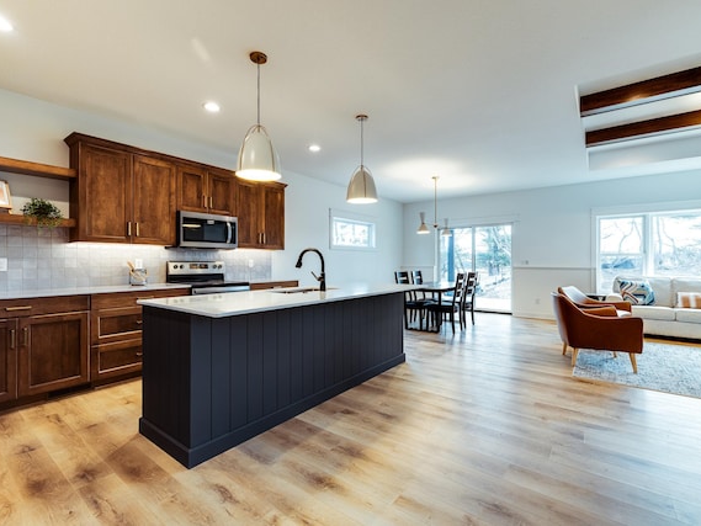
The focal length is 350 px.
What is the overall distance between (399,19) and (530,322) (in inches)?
241

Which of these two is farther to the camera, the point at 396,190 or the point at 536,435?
the point at 396,190

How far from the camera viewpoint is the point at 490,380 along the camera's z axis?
3.45 meters

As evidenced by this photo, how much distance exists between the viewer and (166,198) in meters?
3.86

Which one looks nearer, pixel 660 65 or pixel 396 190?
pixel 660 65

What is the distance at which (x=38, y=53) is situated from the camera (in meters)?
2.50

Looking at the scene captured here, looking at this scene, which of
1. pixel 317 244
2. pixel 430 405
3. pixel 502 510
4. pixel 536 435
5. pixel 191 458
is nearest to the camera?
pixel 502 510

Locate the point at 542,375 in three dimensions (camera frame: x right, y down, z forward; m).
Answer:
(1.93, 1.13, 3.60)

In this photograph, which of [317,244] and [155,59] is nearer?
[155,59]

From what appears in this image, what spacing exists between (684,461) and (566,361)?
2.07 metres

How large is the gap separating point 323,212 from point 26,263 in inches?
165

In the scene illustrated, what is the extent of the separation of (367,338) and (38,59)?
345 centimetres

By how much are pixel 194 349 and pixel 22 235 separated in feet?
8.09

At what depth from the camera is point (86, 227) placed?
3.25 metres

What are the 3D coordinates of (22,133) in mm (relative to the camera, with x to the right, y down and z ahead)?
(-2964, -1169, 3138)

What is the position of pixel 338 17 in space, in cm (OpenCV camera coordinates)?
(-8, -149, 215)

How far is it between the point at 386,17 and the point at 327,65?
0.65 meters

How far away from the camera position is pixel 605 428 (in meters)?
2.47

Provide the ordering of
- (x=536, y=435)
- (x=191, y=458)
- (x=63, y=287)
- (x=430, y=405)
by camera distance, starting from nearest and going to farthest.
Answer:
(x=191, y=458) < (x=536, y=435) < (x=430, y=405) < (x=63, y=287)

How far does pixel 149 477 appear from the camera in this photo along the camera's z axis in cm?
186

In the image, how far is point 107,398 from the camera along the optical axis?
2.95m

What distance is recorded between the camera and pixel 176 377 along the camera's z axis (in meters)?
2.07

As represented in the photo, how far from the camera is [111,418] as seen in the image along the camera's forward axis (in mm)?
2569
